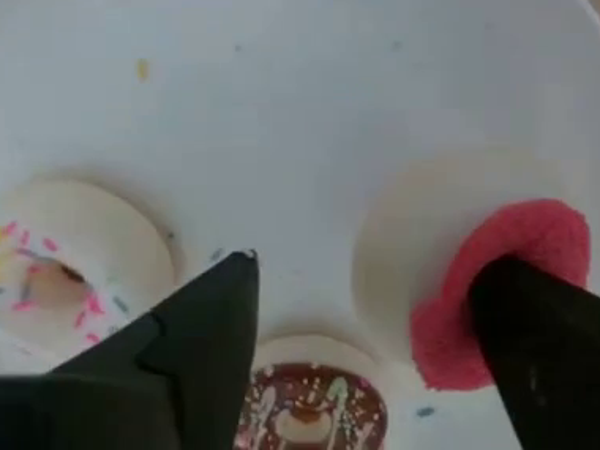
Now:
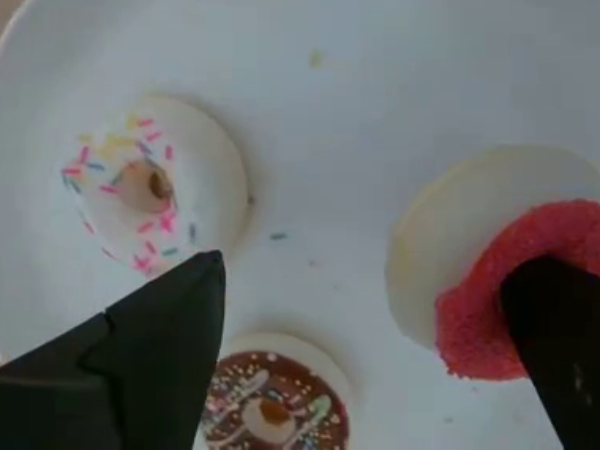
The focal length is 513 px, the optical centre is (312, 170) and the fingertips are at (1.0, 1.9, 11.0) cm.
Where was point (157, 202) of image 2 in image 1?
[79, 287]
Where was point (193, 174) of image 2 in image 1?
[92, 250]
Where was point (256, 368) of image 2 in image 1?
[261, 389]
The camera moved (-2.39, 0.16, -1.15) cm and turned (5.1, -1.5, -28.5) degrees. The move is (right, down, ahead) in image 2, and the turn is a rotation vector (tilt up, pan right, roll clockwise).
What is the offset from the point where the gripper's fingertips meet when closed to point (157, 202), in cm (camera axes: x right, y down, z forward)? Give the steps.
Same point in image 1: (79, 287)
Lens distortion: small
Without the rotation = (79, 287) rotated by (-5.1, 1.5, 28.5) degrees = (53, 209)
Shift in x = 53 - 157 = -104 px
Pixels from centre = 53 - 312 = -259 px
Depth = (focal length * move right - pixels from centre * move ahead) / shift = (513 * (-2.39) - (-259) * (-1.15)) / (-104) = (-1226.07 - 297.85) / (-104) = -1523.92 / (-104) = 14.7 cm
Right of the camera = (x - centre x) * depth / focal length = (157 - 312) * 14.7 / 513 = -4.4 cm
Down from the camera = (y - centre y) * depth / focal length = (202 - 170) * 14.7 / 513 = 0.9 cm
From the fingertips = (right, down, depth) - fingertips = (-4.4, 0.9, 14.7) - (1.0, 1.9, 11.0) = (-5.4, -1.0, 3.7) cm
Is that point where the fingertips would close? no
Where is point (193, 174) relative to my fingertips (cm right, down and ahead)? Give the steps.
Same point in image 1: (92, 250)
Lens distortion: small
Without the rotation = (92, 250) rotated by (-5.1, 1.5, 28.5) degrees = (83, 182)
Shift in x = 83 - 193 = -110 px
Pixels from centre = 83 - 312 = -229 px
Depth = (focal length * move right - pixels from centre * move ahead) / shift = (513 * (-2.39) - (-229) * (-1.15)) / (-110) = (-1226.07 - 263.35) / (-110) = -1489.42 / (-110) = 13.5 cm
Right of the camera = (x - centre x) * depth / focal length = (193 - 312) * 13.5 / 513 = -3.1 cm
Down from the camera = (y - centre y) * depth / focal length = (174 - 170) * 13.5 / 513 = 0.1 cm
From the fingertips = (right, down, depth) - fingertips = (-3.1, 0.1, 13.5) - (1.0, 1.9, 11.0) = (-4.1, -1.8, 2.5) cm
Is that point where the fingertips would close? no
